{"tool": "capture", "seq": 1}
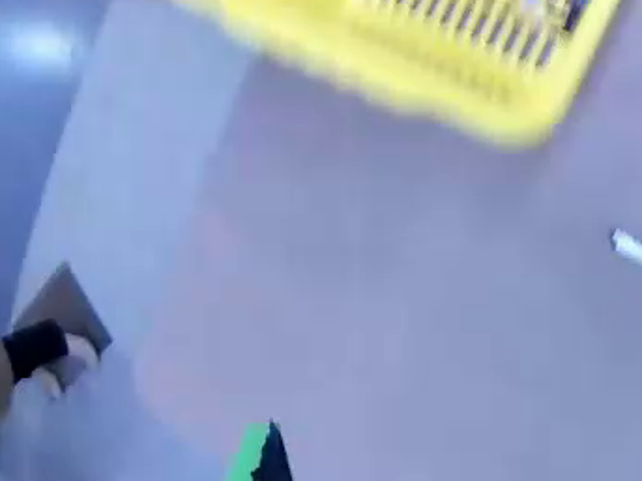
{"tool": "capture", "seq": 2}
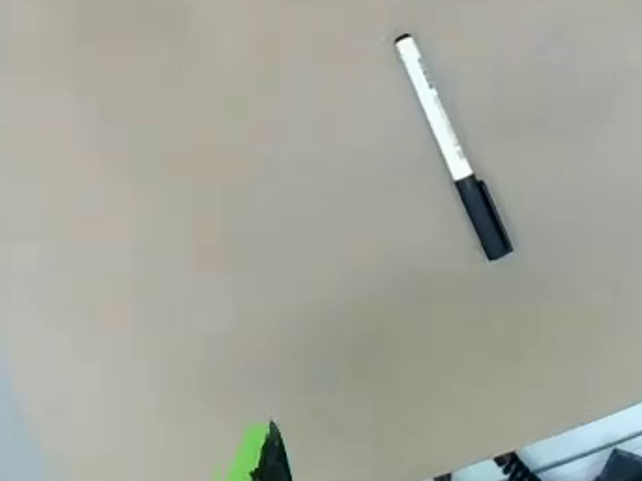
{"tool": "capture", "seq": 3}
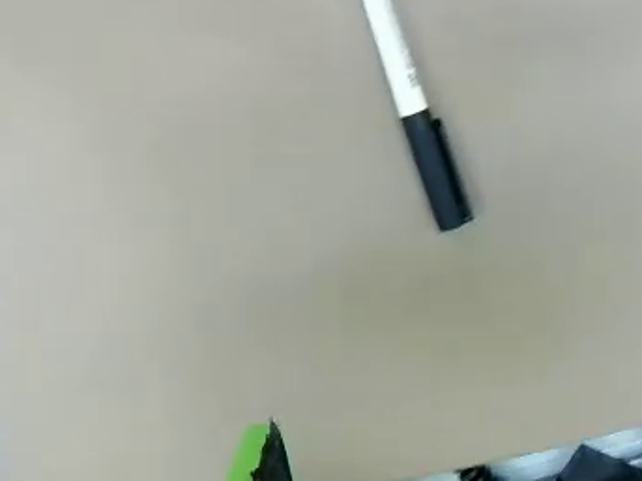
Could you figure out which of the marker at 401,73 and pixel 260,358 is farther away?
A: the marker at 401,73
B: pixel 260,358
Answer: B
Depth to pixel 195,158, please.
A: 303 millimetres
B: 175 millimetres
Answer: A
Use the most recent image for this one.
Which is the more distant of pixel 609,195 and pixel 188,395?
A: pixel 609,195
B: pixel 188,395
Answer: B
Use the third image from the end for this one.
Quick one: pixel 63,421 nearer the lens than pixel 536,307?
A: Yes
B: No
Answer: B
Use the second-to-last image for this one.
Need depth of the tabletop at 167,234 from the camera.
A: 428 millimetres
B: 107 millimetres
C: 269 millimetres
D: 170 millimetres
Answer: A
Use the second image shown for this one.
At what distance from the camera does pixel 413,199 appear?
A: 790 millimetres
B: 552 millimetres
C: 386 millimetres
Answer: C
